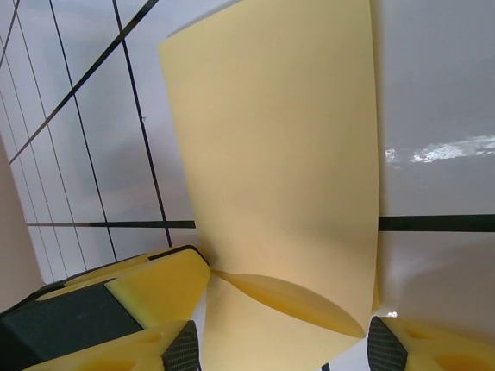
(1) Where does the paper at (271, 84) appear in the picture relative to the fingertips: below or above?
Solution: above
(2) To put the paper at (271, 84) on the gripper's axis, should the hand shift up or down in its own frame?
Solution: up
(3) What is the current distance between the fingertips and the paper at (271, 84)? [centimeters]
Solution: 7.7 cm
